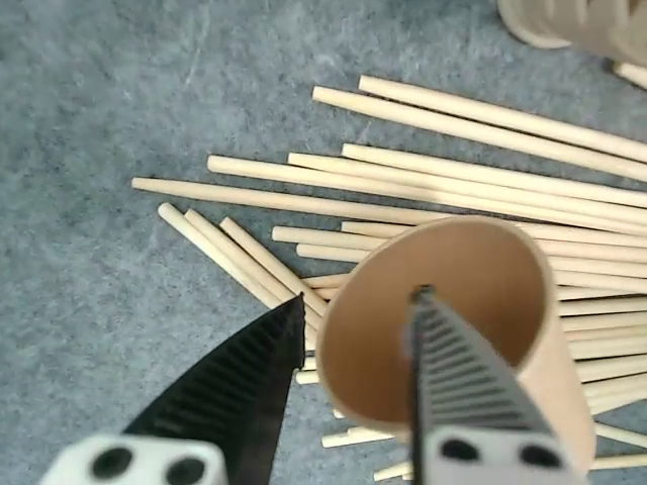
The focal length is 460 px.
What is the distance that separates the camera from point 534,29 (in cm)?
13.1

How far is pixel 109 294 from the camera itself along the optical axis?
0.192 metres

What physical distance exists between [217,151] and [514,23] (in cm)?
10.1

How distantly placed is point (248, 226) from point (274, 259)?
0.016 m

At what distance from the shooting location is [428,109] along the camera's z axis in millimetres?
152

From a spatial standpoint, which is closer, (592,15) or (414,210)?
(592,15)

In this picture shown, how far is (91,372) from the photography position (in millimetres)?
214

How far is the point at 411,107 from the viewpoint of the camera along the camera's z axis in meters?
0.149

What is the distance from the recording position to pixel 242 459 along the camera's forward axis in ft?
0.262

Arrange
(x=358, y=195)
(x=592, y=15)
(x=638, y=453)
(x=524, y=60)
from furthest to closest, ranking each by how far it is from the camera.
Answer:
(x=638, y=453)
(x=358, y=195)
(x=524, y=60)
(x=592, y=15)

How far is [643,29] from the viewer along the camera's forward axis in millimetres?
78

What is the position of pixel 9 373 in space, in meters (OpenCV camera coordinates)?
(-0.151, 0.063, 0.218)

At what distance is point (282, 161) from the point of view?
0.160 m

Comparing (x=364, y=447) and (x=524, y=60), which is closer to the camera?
(x=524, y=60)

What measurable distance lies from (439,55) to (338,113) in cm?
3.6

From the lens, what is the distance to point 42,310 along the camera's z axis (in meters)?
0.198

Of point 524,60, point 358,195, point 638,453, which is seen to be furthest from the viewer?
point 638,453

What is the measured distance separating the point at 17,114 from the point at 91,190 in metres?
0.034

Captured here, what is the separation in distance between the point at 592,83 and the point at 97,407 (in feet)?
0.821

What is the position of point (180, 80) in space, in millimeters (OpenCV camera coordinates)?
(-47, -52, 148)

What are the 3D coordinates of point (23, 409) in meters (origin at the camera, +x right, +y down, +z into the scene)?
(-0.152, 0.085, 0.230)

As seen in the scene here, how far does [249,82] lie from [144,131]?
0.041 m

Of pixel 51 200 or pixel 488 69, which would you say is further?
pixel 51 200
